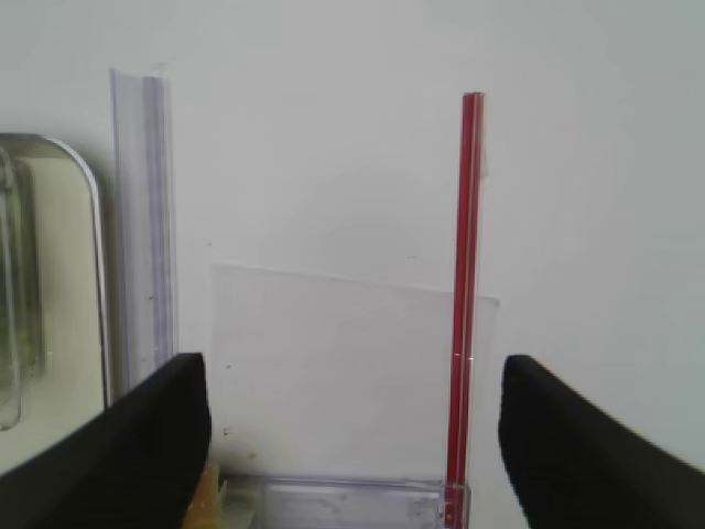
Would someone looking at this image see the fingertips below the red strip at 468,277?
Yep.

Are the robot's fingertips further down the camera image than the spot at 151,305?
Yep.

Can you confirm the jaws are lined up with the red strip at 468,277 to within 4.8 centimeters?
nope

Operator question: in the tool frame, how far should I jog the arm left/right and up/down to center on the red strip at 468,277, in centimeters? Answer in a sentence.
It's 6.2 centimeters to the right and 4.7 centimeters down in the gripper's frame.

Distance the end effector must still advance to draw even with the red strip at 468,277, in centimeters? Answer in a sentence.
The red strip at 468,277 is 16.5 centimeters ahead.

